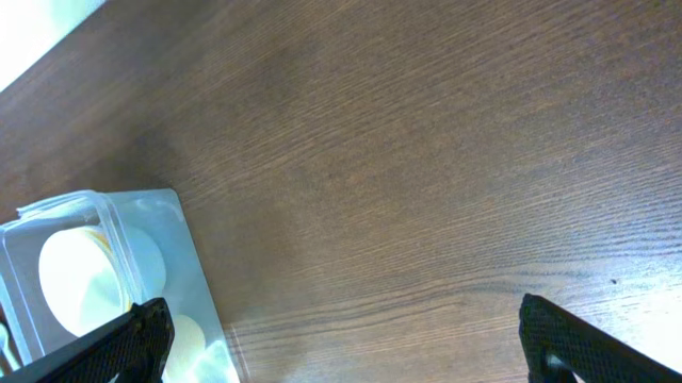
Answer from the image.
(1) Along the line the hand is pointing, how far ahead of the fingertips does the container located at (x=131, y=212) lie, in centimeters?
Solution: 21.2 cm
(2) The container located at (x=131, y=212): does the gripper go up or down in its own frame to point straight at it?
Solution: Down
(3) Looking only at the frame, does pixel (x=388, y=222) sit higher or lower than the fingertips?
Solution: Higher
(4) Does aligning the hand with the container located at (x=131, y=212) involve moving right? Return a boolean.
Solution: False
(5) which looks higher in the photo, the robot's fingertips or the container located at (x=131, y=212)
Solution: The container located at (x=131, y=212)
